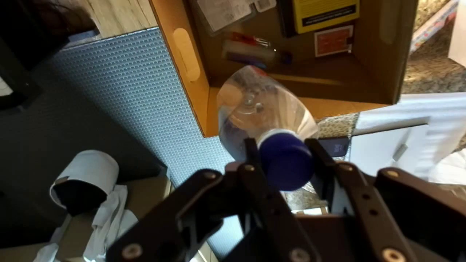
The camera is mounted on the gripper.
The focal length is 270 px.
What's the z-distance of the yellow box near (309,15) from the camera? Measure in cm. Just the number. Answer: 60.8
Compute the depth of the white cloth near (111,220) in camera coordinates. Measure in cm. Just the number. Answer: 191.6
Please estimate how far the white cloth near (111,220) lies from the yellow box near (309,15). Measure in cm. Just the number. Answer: 190.9
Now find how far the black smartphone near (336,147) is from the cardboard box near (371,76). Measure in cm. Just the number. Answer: 23.4
